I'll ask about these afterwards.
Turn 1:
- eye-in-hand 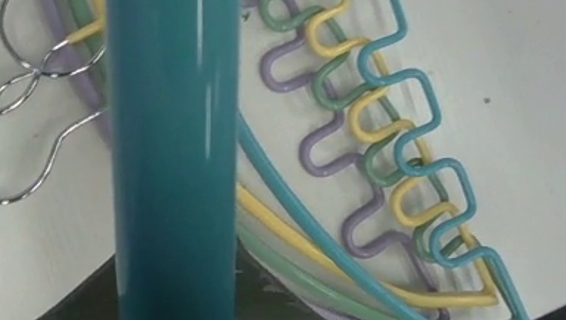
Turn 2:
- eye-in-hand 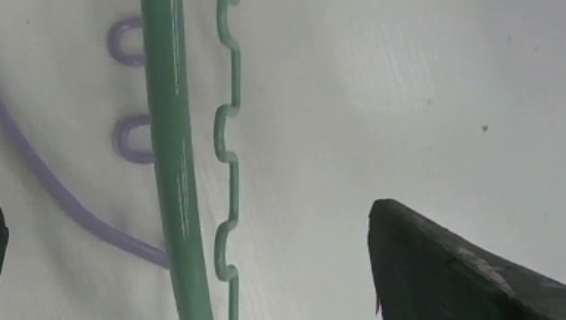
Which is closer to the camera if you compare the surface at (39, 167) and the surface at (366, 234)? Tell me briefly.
The surface at (39, 167).
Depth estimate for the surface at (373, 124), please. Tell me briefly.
Maybe 14.2 inches.
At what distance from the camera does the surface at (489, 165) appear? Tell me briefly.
It's roughly 15.4 inches from the lens.
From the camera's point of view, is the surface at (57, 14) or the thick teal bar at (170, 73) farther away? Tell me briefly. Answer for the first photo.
The surface at (57, 14) is deeper.
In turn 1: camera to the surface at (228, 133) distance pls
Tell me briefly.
Around 2.6 inches.
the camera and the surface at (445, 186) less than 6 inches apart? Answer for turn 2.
No.
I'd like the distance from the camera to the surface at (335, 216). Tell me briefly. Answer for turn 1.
Roughly 13.3 inches from the viewpoint.
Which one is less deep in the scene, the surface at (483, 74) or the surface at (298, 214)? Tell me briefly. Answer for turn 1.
Pretty sure it's the surface at (298, 214).
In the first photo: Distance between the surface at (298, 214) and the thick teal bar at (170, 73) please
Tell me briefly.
I get 9.9 inches.
